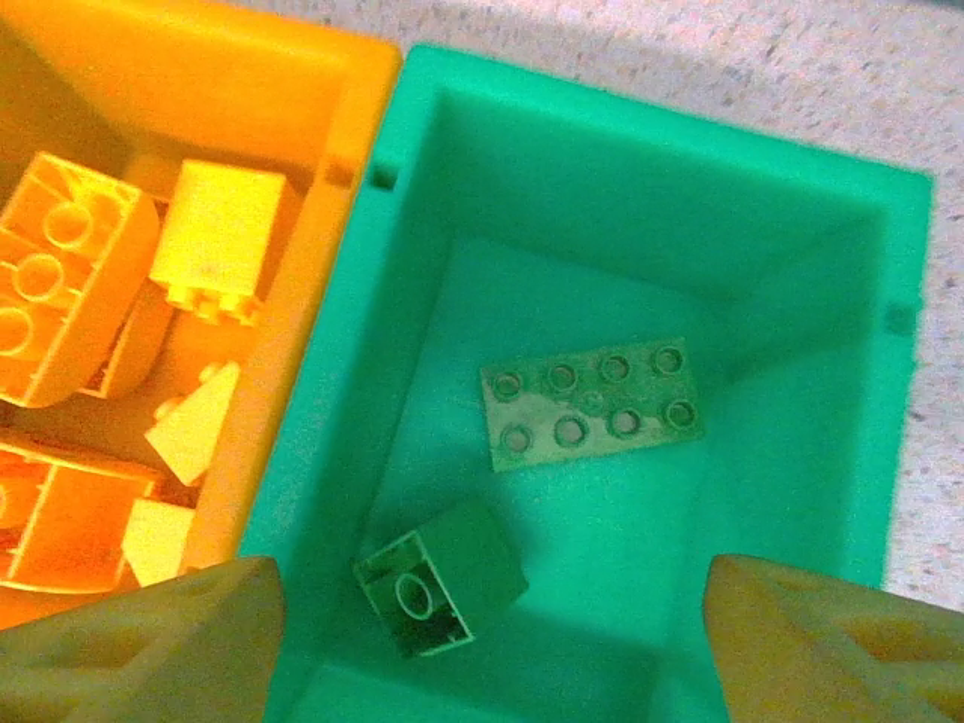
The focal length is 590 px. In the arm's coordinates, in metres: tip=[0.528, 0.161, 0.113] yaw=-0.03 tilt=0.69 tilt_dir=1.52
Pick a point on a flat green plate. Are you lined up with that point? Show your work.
Flat green plate: at (592, 404)
Going straight down, the gripper lands at: (487, 553)
Gap right in the picture ≈ 0.032 m
Gap up in the picture ≈ 0.042 m
Picture right, in the arm's axes = (cos(yaw), sin(yaw)) = (cos(-0.03), sin(-0.03)) = (1.000, -0.030)
Picture up, in the arm's axes = (-sin(yaw), cos(yaw)) = (0.030, 1.000)
Move = gap right * picture right + gap up * picture up = 0.032 * (1.000, -0.030) + 0.042 * (0.030, 1.000) = (0.033, 0.041) m
Target = tip + move = (0.528, 0.161) + (0.033, 0.041) = (0.561, 0.202) m
Distance to move = sqrt(0.033^2 + 0.041^2) = 0.053 m
Lined up (within 0.02 m)? 0.053 >= 0.02, so no
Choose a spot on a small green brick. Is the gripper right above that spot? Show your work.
Small green brick: at (445, 580)
Going straight down, the gripper lands at: (487, 553)
Gap right in the picture ≈ -0.011 m
Gap up in the picture ≈ -0.006 m
Picture right, in the arm's axes = (cos(yaw), sin(yaw)) = (cos(-0.03), sin(-0.03)) = (1.000, -0.030)
Picture up, in the arm's axes = (-sin(yaw), cos(yaw)) = (0.030, 1.000)
Move = gap right * picture right + gap up * picture up = -0.011 * (1.000, -0.030) + (-0.006) * (0.030, 1.000) = (-0.011, -0.006) m
Target = tip + move = (0.528, 0.161) + (-0.011, -0.006) = (0.517, 0.155) m
Distance to move = sqrt((-0.011)^2 + (-0.006)^2) = 0.013 m
Lined up (within 0.02 m)? 0.013 < 0.02, so yes
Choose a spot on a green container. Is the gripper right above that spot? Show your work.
Green container: at (663, 143)
Going straight down, the gripper lands at: (487, 553)
Gap right in the picture ≈ 0.039 m
Gap up in the picture ≈ 0.088 m
Picture right, in the arm's axes = (cos(yaw), sin(yaw)) = (cos(-0.03), sin(-0.03)) = (1.000, -0.030)
Picture up, in the arm's axes = (-sin(yaw), cos(yaw)) = (0.030, 1.000)
Move = gap right * picture right + gap up * picture up = 0.039 * (1.000, -0.030) + 0.088 * (0.030, 1.000) = (0.042, 0.087) m
Target = tip + move = (0.528, 0.161) + (0.042, 0.087) = (0.570, 0.248) m
Distance to move = sqrt(0.042^2 + 0.087^2) = 0.097 m
Lined up (within 0.02 m)? 0.097 >= 0.02, so no
